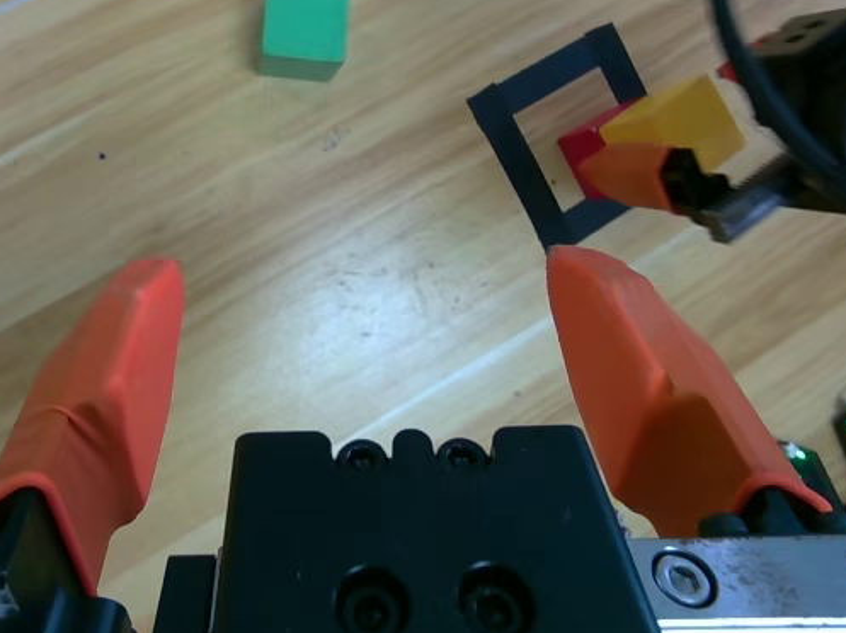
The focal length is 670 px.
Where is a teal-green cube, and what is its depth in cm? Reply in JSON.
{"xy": [305, 21], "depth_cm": 32.2}
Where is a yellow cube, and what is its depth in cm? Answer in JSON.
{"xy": [688, 114], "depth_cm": 31.0}
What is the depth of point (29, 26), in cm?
34.0
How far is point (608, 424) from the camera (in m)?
0.113
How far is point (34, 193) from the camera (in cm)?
34.0
